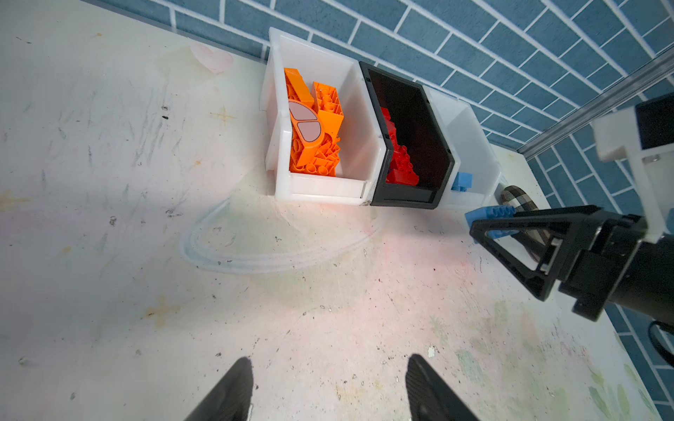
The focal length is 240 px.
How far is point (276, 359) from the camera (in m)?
0.21
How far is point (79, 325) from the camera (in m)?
0.17
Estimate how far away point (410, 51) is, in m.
0.41
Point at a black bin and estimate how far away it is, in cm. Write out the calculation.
Location: (396, 94)
Edges: (404, 79), (414, 207)
Apparent span = sqrt((414 - 404)^2 + (207 - 79)^2) = 128 px
Physical span: about 18.6 cm
Depth = focal length * physical span / apparent span = 240 * 18.6 / 128 = 34.9 cm
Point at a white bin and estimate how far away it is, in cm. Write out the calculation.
Location: (324, 66)
Edges: (317, 201), (327, 49)
Apparent span = sqrt((327 - 317)^2 + (201 - 49)^2) = 152 px
Physical span: about 18.7 cm
Depth = focal length * physical span / apparent span = 240 * 18.7 / 152 = 29.5 cm
